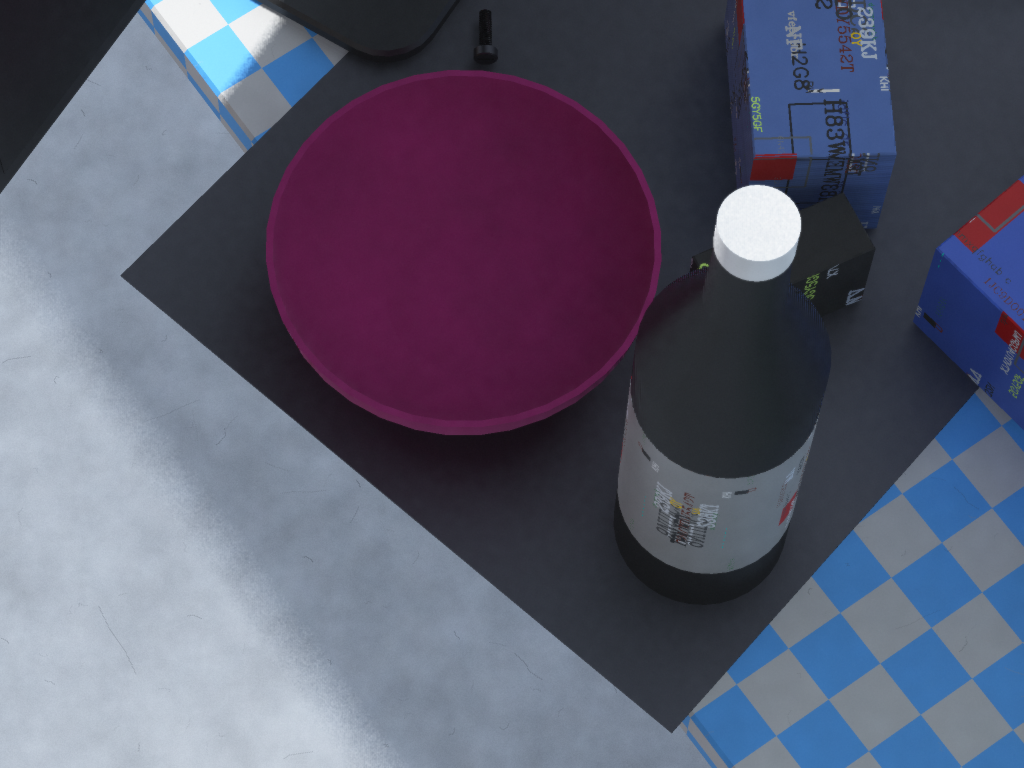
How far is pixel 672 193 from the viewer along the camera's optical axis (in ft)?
4.96

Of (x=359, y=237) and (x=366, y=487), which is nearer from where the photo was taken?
(x=359, y=237)

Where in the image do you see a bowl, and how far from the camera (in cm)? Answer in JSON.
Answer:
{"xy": [463, 251], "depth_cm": 149.4}

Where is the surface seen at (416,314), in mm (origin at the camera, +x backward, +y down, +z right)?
(-1481, -31, -43)

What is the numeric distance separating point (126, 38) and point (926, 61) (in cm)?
93.2

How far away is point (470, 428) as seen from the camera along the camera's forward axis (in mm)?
1399

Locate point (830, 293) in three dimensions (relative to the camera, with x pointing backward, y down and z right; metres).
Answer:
(-1.466, -0.040, 0.141)

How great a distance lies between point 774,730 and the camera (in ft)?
4.64

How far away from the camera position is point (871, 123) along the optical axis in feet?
4.73

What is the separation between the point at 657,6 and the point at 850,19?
12.0 cm

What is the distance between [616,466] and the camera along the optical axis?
145.8cm

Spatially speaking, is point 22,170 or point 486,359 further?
point 22,170

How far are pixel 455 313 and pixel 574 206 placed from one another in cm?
7.2

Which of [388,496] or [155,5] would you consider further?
[155,5]

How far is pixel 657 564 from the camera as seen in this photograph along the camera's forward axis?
55.33 inches

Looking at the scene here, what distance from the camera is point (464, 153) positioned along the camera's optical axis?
1.49 metres

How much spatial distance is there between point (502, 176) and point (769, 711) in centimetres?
27.3

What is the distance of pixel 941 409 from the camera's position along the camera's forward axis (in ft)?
4.83

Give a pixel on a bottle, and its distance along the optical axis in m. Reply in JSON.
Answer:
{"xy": [722, 410], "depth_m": 1.251}
